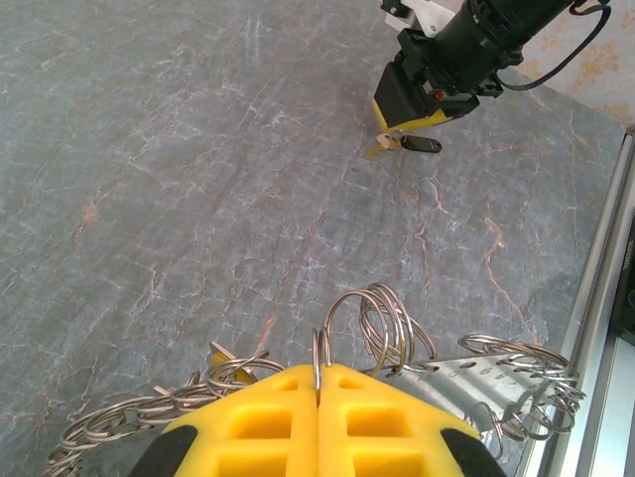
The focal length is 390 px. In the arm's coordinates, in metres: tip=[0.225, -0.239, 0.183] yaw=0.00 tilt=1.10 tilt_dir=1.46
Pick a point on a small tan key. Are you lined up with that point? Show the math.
Small tan key: pixel (387, 143)
Spot straight below the gripper: (261, 468)
Error right in the image ≈ 0.109 m
Error up in the image ≈ 0.300 m
Image right, in the arm's axes = (cos(yaw), sin(yaw)) = (cos(0.00), sin(0.00)) = (1.000, 0.000)
Image up, in the arm's axes = (-sin(yaw), cos(yaw)) = (0.000, 1.000)
Move = error right × image right + error up × image up = 0.109 × (1.000, 0.000) + 0.300 × (0.000, 1.000) = (0.109, 0.300) m
New position = tip + move = (0.225, -0.239) + (0.109, 0.300) = (0.334, 0.061) m
Distance to move = √(0.109² + 0.300²) = 0.319 m
Lined up (within 0.02 m)? 0.319 ≥ 0.02, so no
